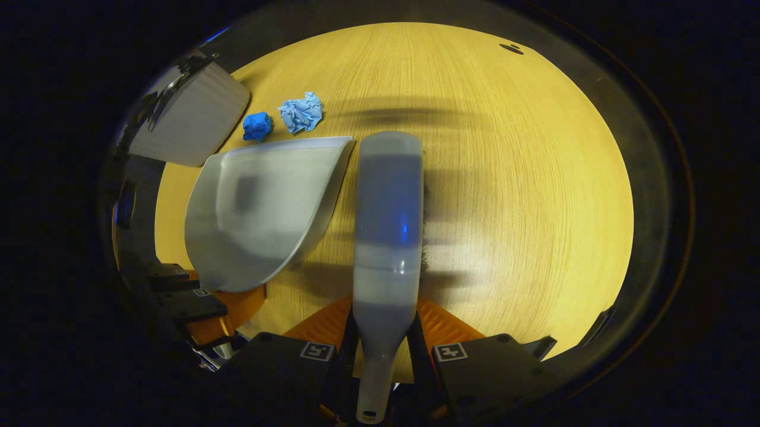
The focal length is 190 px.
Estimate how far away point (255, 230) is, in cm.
16.3
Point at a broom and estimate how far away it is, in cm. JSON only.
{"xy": [388, 225], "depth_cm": 9.6}
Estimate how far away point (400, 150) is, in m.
0.10
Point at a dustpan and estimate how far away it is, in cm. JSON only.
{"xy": [261, 207], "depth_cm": 16.1}
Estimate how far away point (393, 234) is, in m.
0.10
